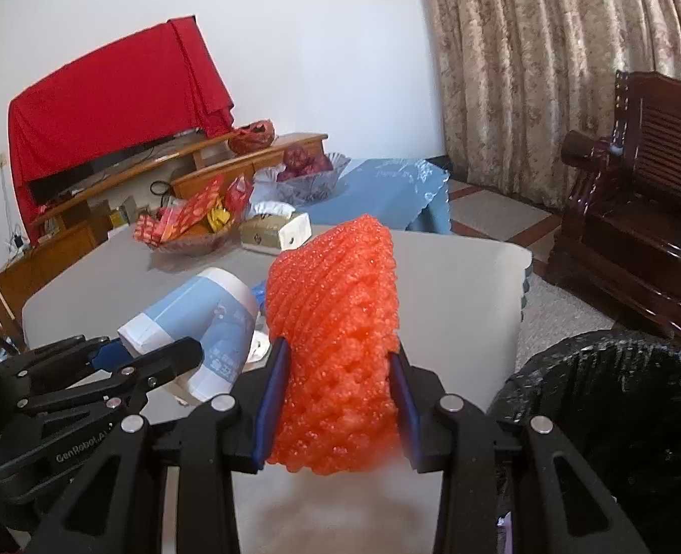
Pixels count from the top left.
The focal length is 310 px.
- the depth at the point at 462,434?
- 6.3 cm
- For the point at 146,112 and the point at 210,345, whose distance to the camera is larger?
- the point at 146,112
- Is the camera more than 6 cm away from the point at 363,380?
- yes
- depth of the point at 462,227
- 161.4 cm
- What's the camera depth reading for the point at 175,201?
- 67.3 cm
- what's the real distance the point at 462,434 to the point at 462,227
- 171.2 cm
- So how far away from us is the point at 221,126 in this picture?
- 129.1 cm
